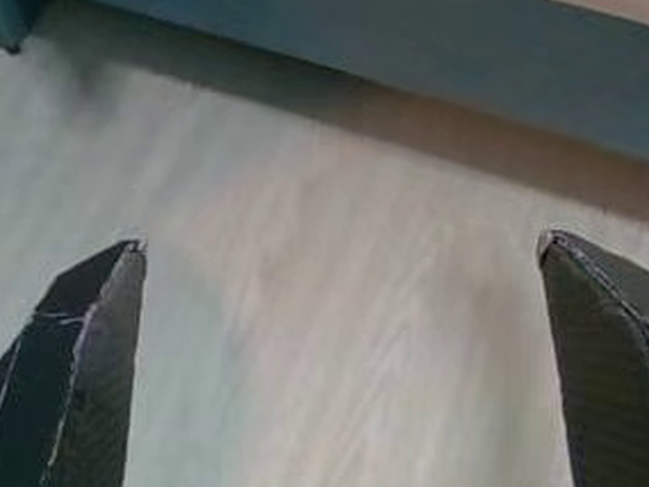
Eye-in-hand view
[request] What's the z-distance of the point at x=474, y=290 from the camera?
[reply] 0.799 m
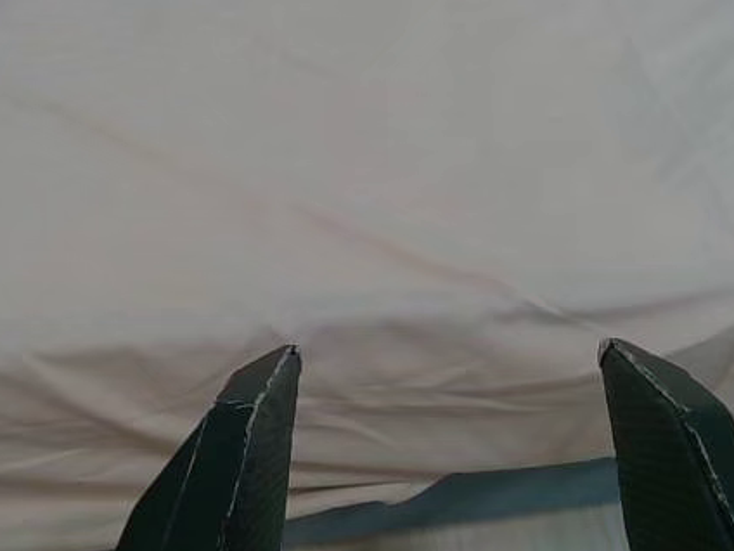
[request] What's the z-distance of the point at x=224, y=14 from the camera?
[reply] 0.430 m
